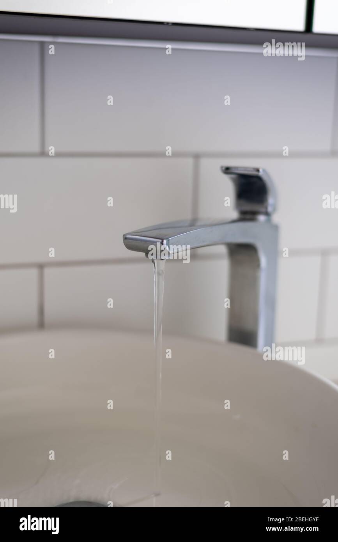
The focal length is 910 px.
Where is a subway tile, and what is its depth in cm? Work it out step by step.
Location: (179, 297)
Edges: (47, 295), (315, 300)
Span in the image = √((315 − 47)² + (300 − 295)²) = 268 px
Physical span ≈ 23.9 cm
Distance = focal length × physical span ÷ span in the image = 910 × 23.9 ÷ 268 = 81.2 cm
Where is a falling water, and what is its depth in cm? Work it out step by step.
Location: (158, 363)
Edges: (157, 493), (158, 259)
Span in the image = √((158 − 157)² + (493 − 259)²) = 234 px
Physical span ≈ 16.9 cm
Distance = focal length × physical span ÷ span in the image = 910 × 16.9 ÷ 234 = 65.7 cm
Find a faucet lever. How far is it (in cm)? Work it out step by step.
Location: (252, 190)
Edges: (236, 167), (269, 215)
Span in the image = √((269 − 236)² + (215 − 167)²) = 58 px
Physical span ≈ 4.8 cm
Distance = focal length × physical span ÷ span in the image = 910 × 4.8 ÷ 58 = 75.3 cm
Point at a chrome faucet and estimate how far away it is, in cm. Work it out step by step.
Location: (241, 252)
Edges: (222, 166), (268, 345)
Span in the image = √((268 − 222)² + (345 − 166)²) = 185 px
Physical span ≈ 14.9 cm
Distance = focal length × physical span ÷ span in the image = 910 × 14.9 ÷ 185 = 73.3 cm
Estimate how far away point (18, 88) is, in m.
0.731
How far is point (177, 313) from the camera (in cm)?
81.0
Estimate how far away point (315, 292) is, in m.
0.863
